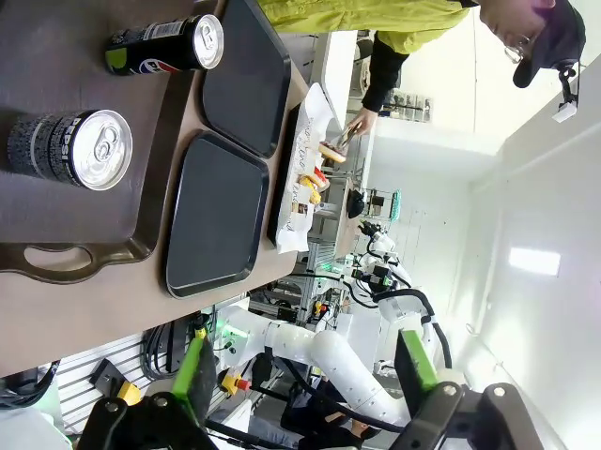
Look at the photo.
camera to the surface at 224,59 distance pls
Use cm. approximately 50 cm
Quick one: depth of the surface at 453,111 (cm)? approximately 423 cm
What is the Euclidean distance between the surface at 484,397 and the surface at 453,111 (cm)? approximately 495 cm
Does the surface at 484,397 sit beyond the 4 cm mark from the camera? yes
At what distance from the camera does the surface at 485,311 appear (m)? approximately 3.86 m
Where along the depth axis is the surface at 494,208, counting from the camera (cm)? approximately 409 cm
